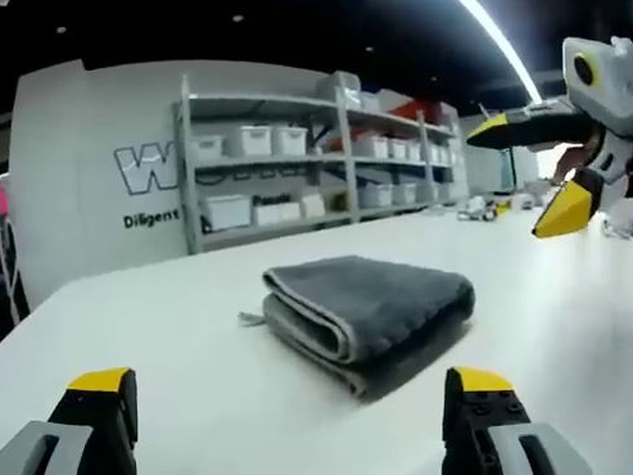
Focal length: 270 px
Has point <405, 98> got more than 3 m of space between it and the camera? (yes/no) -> yes
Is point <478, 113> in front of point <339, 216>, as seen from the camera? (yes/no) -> no
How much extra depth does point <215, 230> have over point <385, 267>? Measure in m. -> 1.83 m
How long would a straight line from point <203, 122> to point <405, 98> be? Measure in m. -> 3.68 m
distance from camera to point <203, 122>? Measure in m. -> 2.30 m
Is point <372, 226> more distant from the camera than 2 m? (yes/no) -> no
